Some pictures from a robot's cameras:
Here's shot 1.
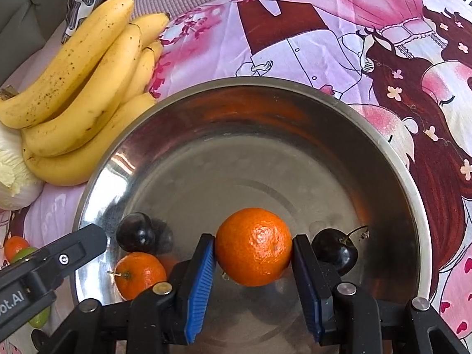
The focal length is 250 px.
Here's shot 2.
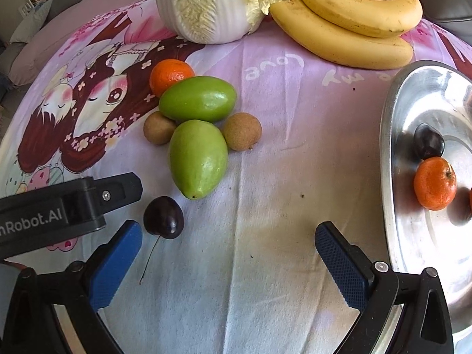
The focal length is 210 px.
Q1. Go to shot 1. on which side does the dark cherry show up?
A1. Right.

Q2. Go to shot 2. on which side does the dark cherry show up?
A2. Left.

